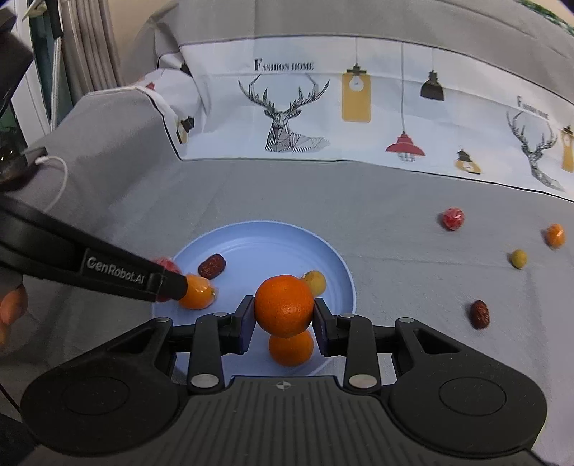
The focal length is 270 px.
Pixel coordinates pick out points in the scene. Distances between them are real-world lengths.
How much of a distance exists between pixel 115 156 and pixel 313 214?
309 mm

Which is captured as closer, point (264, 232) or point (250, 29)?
point (264, 232)

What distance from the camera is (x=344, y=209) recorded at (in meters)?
0.37

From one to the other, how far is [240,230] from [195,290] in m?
0.10

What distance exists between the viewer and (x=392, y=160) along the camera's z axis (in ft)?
1.49

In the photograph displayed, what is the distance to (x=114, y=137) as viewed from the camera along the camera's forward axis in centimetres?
32.6

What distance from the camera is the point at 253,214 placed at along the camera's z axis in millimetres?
368

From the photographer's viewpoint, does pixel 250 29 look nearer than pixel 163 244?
No

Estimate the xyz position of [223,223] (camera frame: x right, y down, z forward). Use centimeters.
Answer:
(-8.4, -2.3, 35.9)

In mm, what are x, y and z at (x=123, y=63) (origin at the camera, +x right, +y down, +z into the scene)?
(-471, -518, 549)

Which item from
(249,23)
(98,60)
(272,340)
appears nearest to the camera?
(272,340)

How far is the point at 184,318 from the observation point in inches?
9.87

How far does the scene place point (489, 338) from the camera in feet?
0.69

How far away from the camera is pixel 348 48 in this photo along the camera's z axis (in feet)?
1.45

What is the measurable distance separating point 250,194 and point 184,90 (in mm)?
302

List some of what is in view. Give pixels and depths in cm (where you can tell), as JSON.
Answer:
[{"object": "white cable", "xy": [65, 174]}, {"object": "dark date", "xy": [480, 314], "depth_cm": 22.1}, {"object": "green fruit", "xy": [518, 259]}, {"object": "red wrapped fruit", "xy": [452, 219], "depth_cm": 31.7}, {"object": "printed white cloth", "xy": [323, 118], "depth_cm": 50.5}]

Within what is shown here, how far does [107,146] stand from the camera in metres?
0.32

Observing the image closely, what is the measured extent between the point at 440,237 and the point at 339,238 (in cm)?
14.2
